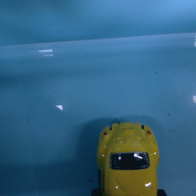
[request] Given 320 millimeters, is point column 154, row 75 nearer the camera than that?
[reply] Yes.
[request] the depth at the bin floor at pixel column 103, row 81, in millimetres?
[reply] 169
[request] Give me the range from the camera to the car at pixel column 128, row 163. Answer in millimetres.
[reply] 122
[request] What's the z-distance of point column 70, row 146 from the camera, in millimetres?
[reply] 175
